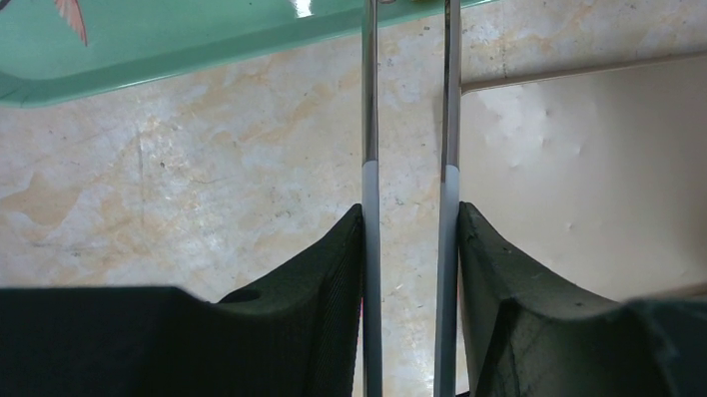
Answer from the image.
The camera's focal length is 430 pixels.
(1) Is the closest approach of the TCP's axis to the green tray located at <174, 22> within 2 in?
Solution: no
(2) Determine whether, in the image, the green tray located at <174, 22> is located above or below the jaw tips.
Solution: above
